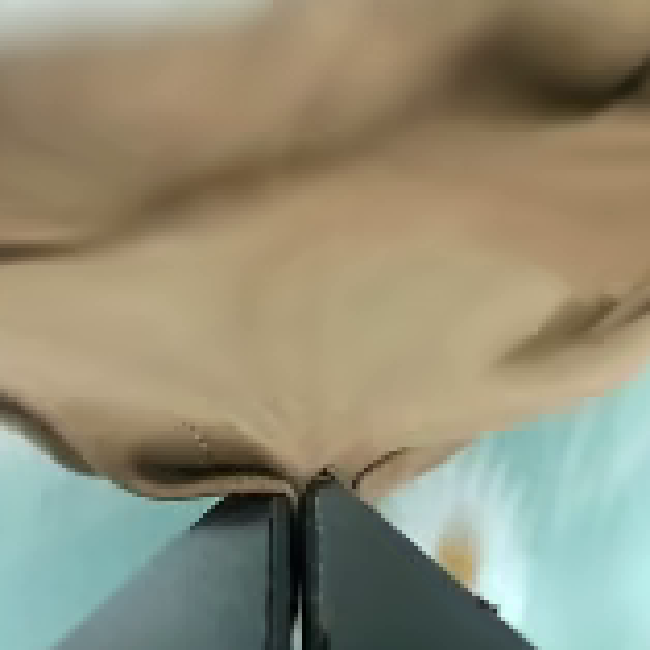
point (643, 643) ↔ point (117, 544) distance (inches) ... 15.3
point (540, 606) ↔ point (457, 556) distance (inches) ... 2.9
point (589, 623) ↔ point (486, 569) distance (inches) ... 3.9
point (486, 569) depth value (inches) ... 22.5
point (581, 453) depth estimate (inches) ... 25.4
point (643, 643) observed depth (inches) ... 25.6
